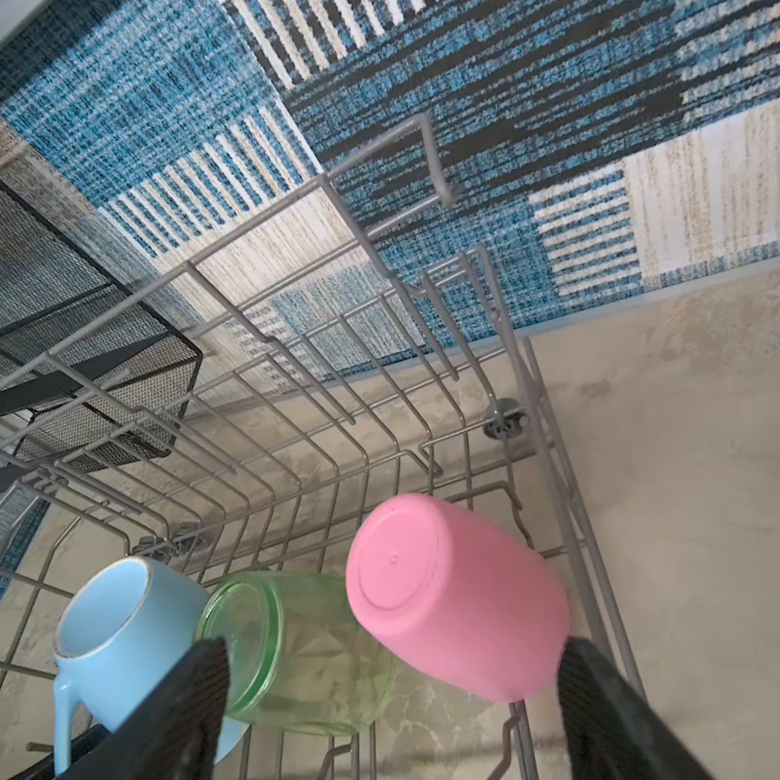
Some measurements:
> In the photo, does the pink cup seen at (457, 596) appear to the left of the hand?
1. Yes
2. No
2. No
> What forward advance puts the fingertips level with the pink cup seen at (457, 596)?
1. 8.3 cm
2. 12.7 cm
3. 19.5 cm
1. 8.3 cm
> How far are the gripper fingertips from the light-blue mug seen at (129, 618)?
1. 61.8 cm
2. 22.6 cm
3. 37.4 cm
2. 22.6 cm
